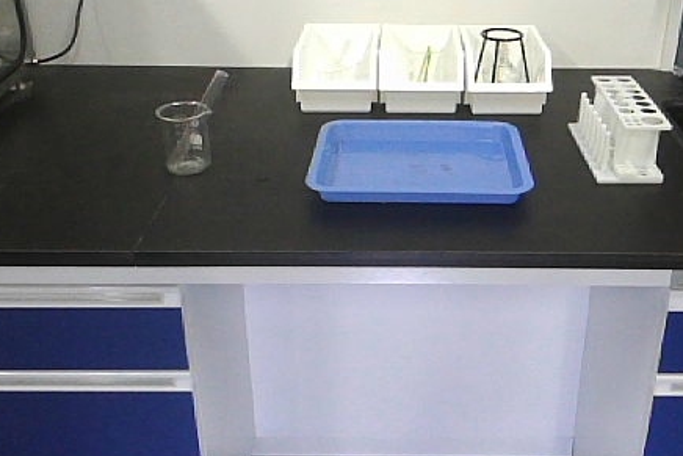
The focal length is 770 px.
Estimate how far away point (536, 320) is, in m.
1.49
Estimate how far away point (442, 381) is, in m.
1.56
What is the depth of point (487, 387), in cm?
155.5
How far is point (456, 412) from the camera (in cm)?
159.8
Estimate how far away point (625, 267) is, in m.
1.02
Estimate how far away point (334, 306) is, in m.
1.48
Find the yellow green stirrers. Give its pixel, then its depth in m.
(425, 69), 1.564 m
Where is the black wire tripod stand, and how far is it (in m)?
(498, 35), 1.562 m
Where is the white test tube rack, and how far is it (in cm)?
(616, 132), 117.2 cm
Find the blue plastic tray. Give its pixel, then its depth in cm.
(353, 162), 123.9 cm
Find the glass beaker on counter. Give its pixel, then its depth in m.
(187, 123), 1.201 m
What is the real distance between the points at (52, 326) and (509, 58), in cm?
94.8
